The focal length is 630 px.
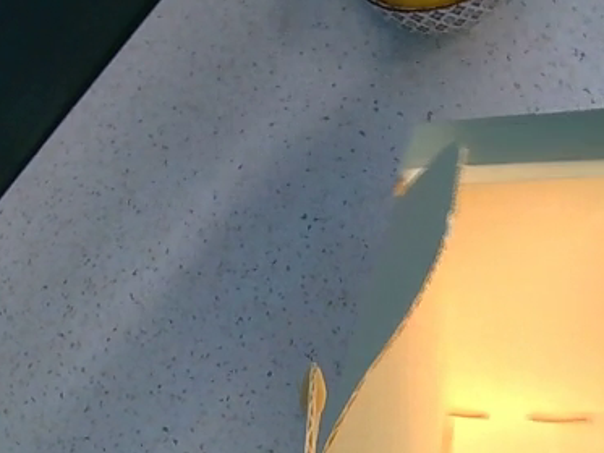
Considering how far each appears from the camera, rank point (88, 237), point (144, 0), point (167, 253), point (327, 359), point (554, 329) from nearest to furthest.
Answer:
point (554, 329) < point (327, 359) < point (167, 253) < point (88, 237) < point (144, 0)

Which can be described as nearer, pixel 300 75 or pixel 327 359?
pixel 327 359

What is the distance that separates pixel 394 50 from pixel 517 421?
0.955 feet

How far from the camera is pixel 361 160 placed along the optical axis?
0.440 m

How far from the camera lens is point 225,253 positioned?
445 mm

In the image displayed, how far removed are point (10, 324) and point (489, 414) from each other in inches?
14.71

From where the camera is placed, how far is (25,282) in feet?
1.628

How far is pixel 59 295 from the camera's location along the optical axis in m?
0.479

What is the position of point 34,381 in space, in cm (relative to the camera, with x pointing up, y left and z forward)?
(-11.4, 19.7, 45.4)

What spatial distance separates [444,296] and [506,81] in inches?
9.08

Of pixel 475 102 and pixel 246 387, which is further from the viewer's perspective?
pixel 475 102

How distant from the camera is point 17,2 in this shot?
0.491 m

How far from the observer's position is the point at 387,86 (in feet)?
1.506

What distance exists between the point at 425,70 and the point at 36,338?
34.7 cm

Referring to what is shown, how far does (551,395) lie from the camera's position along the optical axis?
0.871 ft

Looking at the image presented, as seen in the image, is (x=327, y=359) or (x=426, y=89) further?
(x=426, y=89)

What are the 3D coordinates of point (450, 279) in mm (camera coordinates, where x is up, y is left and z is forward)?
(-21, -58, 246)

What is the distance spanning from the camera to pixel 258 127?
19.01 inches

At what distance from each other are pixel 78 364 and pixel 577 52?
0.402 meters

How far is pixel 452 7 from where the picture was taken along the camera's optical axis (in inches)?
15.44

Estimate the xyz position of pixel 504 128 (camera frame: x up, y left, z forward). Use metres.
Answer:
(0.029, -0.062, 0.195)

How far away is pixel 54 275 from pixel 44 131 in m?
0.140

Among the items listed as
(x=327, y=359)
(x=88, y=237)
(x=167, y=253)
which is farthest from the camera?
(x=88, y=237)
